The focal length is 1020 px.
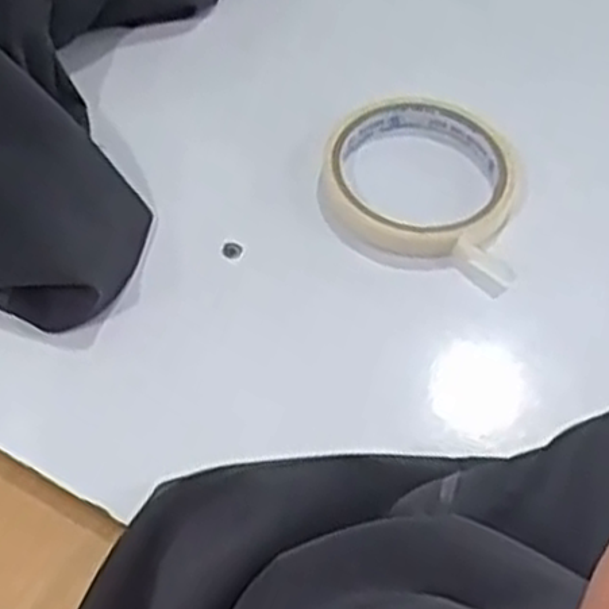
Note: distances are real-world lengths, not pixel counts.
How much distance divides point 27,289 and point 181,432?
0.090m

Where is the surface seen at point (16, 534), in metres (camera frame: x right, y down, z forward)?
(-0.110, 0.088, 0.398)

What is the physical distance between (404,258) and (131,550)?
178 mm

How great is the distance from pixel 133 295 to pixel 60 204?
0.049 metres

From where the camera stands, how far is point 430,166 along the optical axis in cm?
51.2

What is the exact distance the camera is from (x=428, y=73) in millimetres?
1822

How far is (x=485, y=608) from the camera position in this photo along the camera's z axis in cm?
26.7

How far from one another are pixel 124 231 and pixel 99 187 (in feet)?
0.079

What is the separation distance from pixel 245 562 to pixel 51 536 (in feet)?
0.336

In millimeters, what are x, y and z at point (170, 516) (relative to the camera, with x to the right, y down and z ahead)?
(-48, 76, 371)

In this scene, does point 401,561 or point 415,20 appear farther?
point 415,20

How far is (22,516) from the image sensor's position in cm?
40.2

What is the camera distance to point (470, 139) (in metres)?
0.500

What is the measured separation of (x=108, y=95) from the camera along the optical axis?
52.3cm

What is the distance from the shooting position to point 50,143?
467 mm

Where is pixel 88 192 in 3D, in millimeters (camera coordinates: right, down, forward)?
(-96, -50, 466)

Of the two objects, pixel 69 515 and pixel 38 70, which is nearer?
pixel 69 515

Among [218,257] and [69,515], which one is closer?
[69,515]

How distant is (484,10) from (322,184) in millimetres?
1355

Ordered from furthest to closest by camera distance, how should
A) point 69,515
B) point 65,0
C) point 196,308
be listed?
point 65,0
point 196,308
point 69,515

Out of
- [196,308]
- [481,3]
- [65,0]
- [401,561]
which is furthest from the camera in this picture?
[481,3]

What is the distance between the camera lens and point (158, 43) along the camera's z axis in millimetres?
553

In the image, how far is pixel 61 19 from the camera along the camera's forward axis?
0.526 metres
